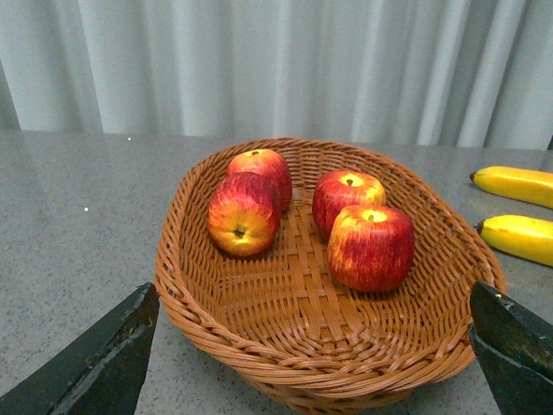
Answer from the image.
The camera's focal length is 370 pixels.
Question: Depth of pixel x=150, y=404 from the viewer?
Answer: 9.0 inches

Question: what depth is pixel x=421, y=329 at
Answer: 10.5 inches

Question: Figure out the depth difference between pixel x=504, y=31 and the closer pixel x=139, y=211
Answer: 5.8 inches

